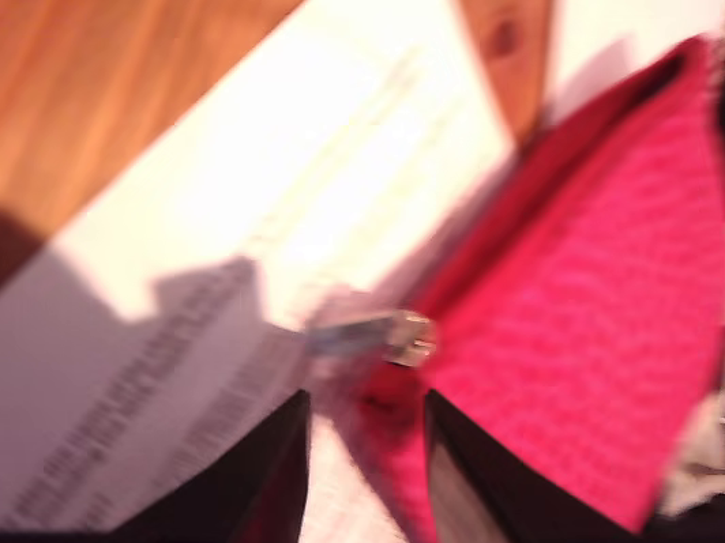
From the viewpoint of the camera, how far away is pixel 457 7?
178 mm

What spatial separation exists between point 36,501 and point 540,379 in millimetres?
120

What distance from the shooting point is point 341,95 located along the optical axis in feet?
0.487

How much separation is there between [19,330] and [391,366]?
0.075 metres

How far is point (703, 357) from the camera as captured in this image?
0.759 ft

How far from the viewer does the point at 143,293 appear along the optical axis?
11.6cm

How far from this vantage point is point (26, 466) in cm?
10.4

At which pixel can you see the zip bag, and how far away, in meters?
[594,293], 0.178 meters

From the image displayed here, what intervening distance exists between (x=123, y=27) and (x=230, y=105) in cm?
2.4

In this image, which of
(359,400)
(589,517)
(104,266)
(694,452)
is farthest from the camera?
(694,452)

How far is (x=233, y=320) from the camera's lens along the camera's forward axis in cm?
13.2

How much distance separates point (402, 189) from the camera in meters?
0.168

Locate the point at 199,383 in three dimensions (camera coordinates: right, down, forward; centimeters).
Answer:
(-3.4, 2.3, 12.7)

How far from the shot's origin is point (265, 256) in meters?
0.136

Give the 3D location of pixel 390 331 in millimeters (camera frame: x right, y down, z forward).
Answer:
(6, 14, 143)

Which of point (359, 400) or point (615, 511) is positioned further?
point (615, 511)

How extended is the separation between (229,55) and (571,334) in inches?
4.49

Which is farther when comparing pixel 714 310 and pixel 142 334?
pixel 714 310
